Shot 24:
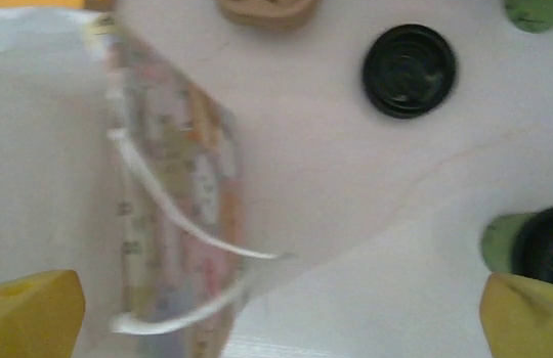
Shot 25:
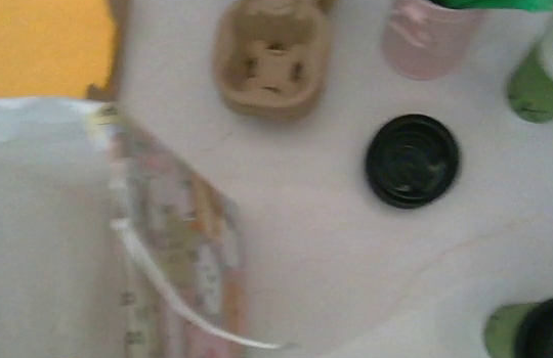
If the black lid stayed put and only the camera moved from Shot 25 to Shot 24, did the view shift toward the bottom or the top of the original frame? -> the bottom
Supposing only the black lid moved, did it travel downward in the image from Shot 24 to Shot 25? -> yes
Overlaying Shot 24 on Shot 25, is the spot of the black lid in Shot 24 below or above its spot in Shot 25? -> above
